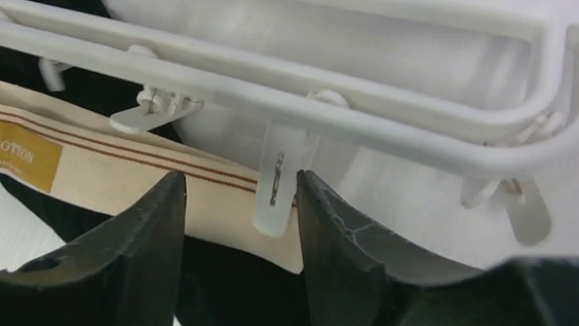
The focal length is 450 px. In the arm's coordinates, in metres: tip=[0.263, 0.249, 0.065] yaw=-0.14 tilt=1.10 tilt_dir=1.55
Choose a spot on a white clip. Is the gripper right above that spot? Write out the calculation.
White clip: pixel (290, 146)
Going straight down, the gripper lands at: (255, 184)
Gap right in the image ≈ 0.016 m
Gap up in the image ≈ 0.011 m
Image right, in the arm's axes = (cos(yaw), sin(yaw)) = (cos(-0.14), sin(-0.14)) = (0.990, -0.140)
Image up, in the arm's axes = (-sin(yaw), cos(yaw)) = (0.140, 0.990)
Move = gap right * image right + gap up * image up = 0.016 * (0.990, -0.140) + 0.011 * (0.140, 0.990) = (0.017, 0.009) m
Goal = tip + move = (0.263, 0.249) + (0.017, 0.009) = (0.280, 0.258) m
Distance to move = sqrt(0.017^2 + 0.009^2) = 0.019 m
Lined up (within 0.02 m)? 0.019 < 0.02, so yes
